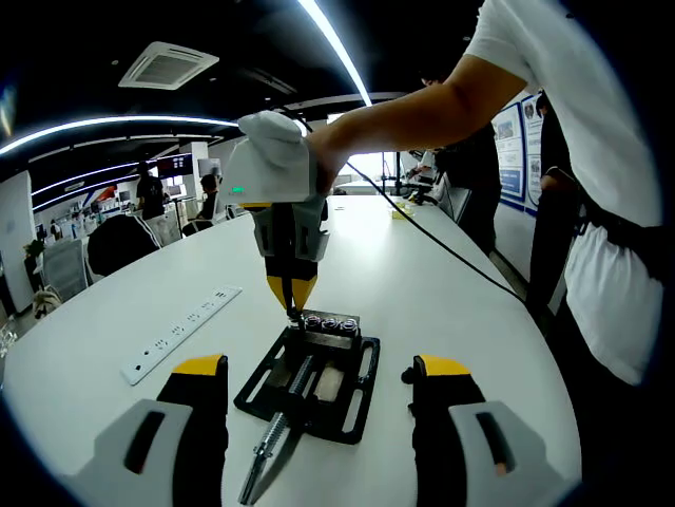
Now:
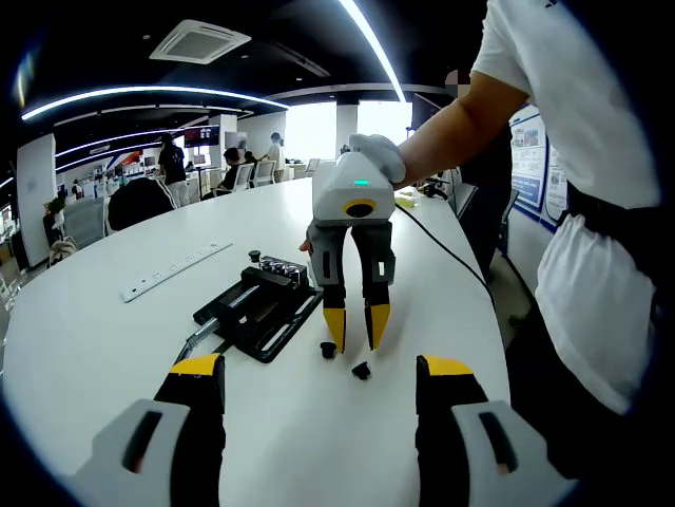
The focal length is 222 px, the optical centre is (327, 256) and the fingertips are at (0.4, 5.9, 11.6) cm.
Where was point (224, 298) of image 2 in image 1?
[268, 374]
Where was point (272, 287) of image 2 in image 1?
[330, 352]
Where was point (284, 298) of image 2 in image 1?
[346, 364]
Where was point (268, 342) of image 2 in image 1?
[346, 419]
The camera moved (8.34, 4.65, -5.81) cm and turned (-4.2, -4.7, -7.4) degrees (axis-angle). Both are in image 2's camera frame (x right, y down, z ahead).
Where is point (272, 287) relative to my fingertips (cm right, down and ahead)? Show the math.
In image 1: (330, 352)
Lens distortion: small
Corrected for the turn = (330, 352) rotated by (4.2, 4.7, 7.4) degrees = (337, 334)
Shift in x = 337 − 272 = 65 px
Pixels from centre = 337 − 327 = 10 px
Depth = (focal length × move right − pixels from centre × move ahead) / shift = (222 × 8.34 − 10 × (-5.81)) / 65 = (1851.48 − (-58.1)) / 65 = 1909.58 / 65 = 29.4 cm
Right of the camera ≈ -7.4 cm
Down from the camera ≈ 4.3 cm
Offset = (right, down, depth) − fingertips = (-7.4, 4.3, 29.4) − (0.4, 5.9, 11.6) = (-7.8, -1.6, 17.8) cm
Between the fingers? no
